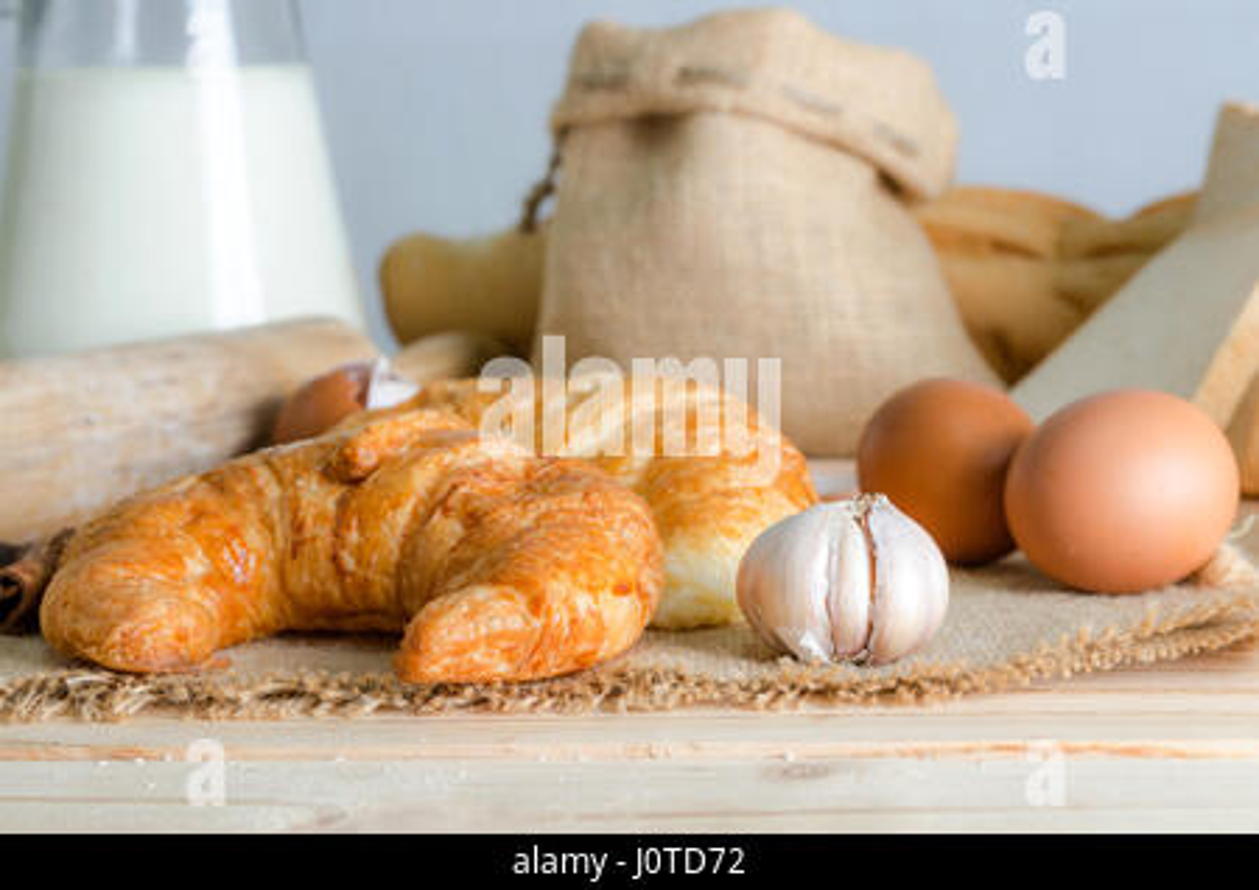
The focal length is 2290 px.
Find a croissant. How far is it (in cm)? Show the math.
Position in the image: (370, 555)
Edge pixels: (57, 572), (656, 544)
Apparent size = √((656 - 57)² + (572 - 544)²) = 600 px
True size ≈ 13.6 cm
Depth = focal length · true size / apparent size = 2290 · 13.6 / 600 = 51.9 cm
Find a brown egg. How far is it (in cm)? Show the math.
Position in the image: (1123, 491)
Edge pixels: (1011, 519), (1235, 465)
Apparent size = √((1235 - 1011)² + (519 - 465)²) = 230 px
True size ≈ 5.7 cm
Depth = focal length · true size / apparent size = 2290 · 5.7 / 230 = 56.8 cm
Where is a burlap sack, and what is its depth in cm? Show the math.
Position in the image: (754, 214)
Edge pixels: (569, 74), (989, 376)
Apparent size = √((989 - 569)² + (376 - 74)²) = 517 px
True size ≈ 19.2 cm
Depth = focal length · true size / apparent size = 2290 · 19.2 / 517 = 85.0 cm
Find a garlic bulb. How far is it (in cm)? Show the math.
Position in the image: (846, 583)
Edge pixels: (740, 583), (947, 580)
Apparent size = √((947 - 740)² + (583 - 580)²) = 207 px
True size ≈ 4.6 cm
Depth = focal length · true size / apparent size = 2290 · 4.6 / 207 = 50.9 cm
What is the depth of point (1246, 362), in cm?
71.7
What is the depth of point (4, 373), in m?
0.653
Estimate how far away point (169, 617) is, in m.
0.498
